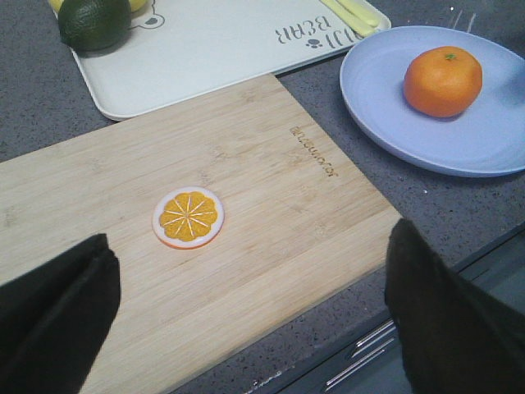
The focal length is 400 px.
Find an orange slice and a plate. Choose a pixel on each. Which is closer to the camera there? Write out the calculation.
Orange slice: pixel (189, 217), depth: about 32.6 cm
Plate: pixel (478, 143), depth: about 41.0 cm
Depths: 32.6 < 41.0
Closer: orange slice
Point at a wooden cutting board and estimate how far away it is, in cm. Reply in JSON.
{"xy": [307, 227], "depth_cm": 32.8}
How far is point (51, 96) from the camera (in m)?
0.43
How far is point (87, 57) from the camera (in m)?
0.47
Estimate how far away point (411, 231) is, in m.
0.10
